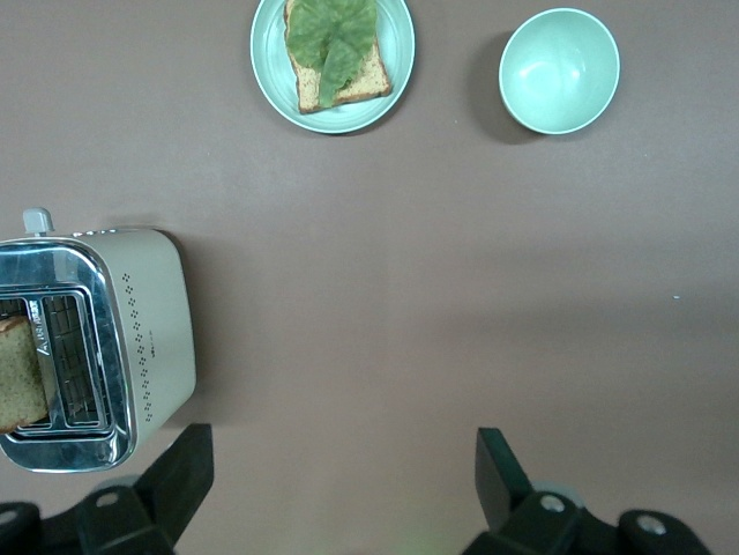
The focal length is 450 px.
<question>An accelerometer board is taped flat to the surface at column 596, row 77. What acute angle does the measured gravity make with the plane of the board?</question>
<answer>about 37 deg</answer>
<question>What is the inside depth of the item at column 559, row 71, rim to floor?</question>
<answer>about 4.0 centimeters</answer>
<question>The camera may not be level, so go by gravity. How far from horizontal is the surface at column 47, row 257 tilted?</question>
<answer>about 2 deg</answer>
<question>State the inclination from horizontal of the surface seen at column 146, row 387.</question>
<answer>about 87 deg</answer>
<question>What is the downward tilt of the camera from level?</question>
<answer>about 80 deg</answer>
